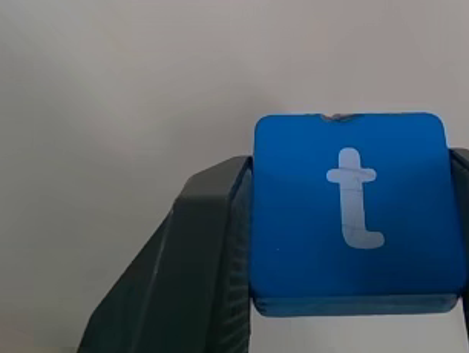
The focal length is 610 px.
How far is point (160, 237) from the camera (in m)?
0.071
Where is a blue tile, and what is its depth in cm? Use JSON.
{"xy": [356, 229], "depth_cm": 9.0}
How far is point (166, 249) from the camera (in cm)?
6.8
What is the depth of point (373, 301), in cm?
8.7
